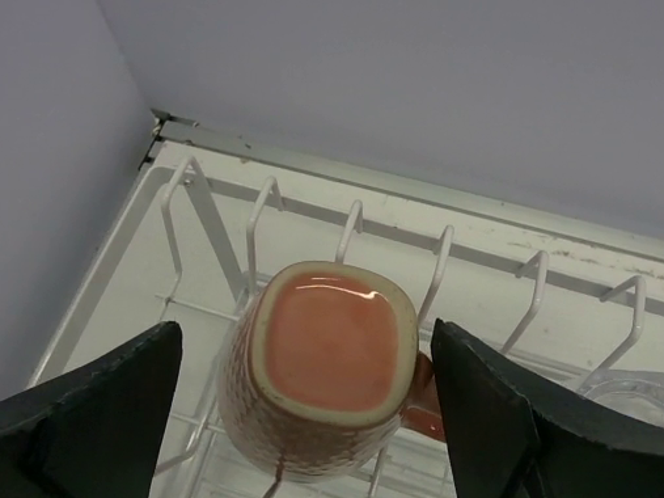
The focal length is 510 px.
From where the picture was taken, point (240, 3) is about 42.1 centimeters away.
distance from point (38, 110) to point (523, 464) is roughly 46.9 centimeters
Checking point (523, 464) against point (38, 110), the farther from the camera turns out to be point (38, 110).
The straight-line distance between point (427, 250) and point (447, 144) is 10.2 centimeters.
